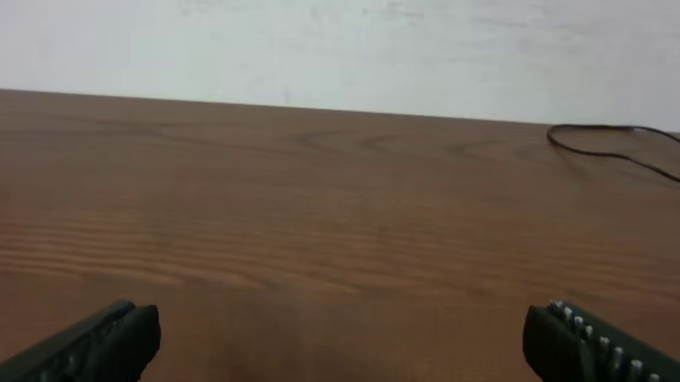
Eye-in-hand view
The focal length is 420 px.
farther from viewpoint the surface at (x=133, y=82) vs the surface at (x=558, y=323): surface at (x=133, y=82)
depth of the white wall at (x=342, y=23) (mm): 549
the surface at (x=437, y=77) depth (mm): 589
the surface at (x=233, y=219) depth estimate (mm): 390
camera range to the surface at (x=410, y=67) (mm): 582
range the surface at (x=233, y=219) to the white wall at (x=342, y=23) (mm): 314
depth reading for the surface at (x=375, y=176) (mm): 469
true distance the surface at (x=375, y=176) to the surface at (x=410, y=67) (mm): 203
